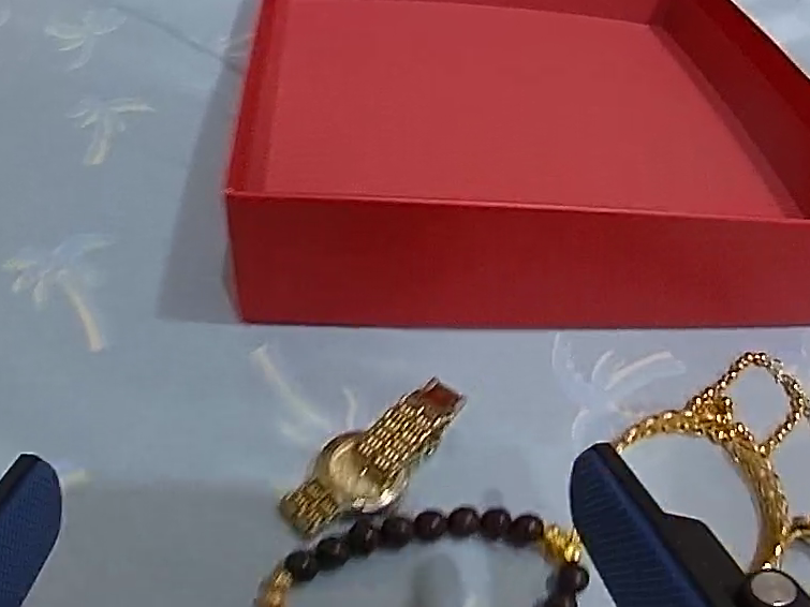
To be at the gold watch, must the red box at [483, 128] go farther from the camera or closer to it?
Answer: closer
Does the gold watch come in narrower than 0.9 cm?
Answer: no
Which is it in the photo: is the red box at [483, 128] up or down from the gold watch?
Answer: up
